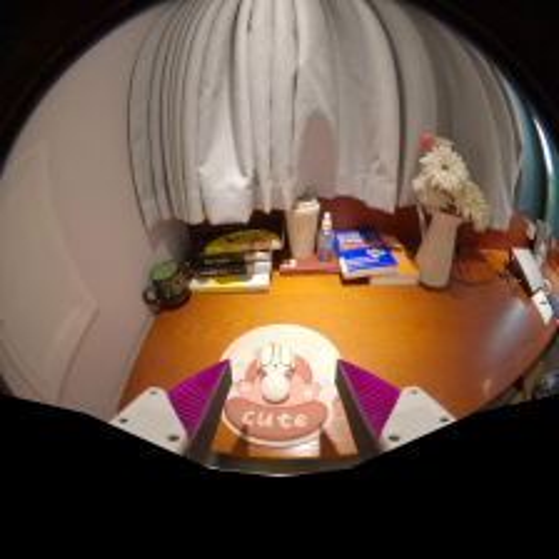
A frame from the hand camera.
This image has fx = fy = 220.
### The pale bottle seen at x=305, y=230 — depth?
about 54.3 centimetres

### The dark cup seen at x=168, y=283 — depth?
about 46.5 centimetres

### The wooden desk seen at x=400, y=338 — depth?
about 39.6 centimetres

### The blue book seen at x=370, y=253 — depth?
about 54.5 centimetres

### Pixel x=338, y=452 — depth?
about 24.1 centimetres

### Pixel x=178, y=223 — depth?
about 61.9 centimetres

